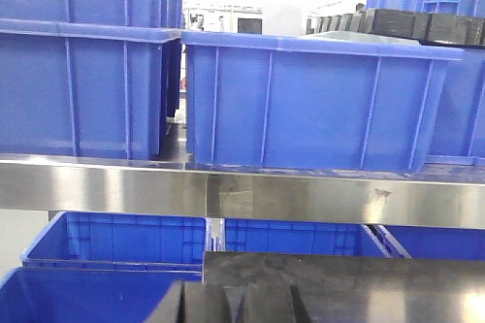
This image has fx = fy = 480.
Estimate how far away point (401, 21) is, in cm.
67.5
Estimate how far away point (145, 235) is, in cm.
132.8
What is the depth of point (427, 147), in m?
0.615
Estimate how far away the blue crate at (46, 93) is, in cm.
56.2
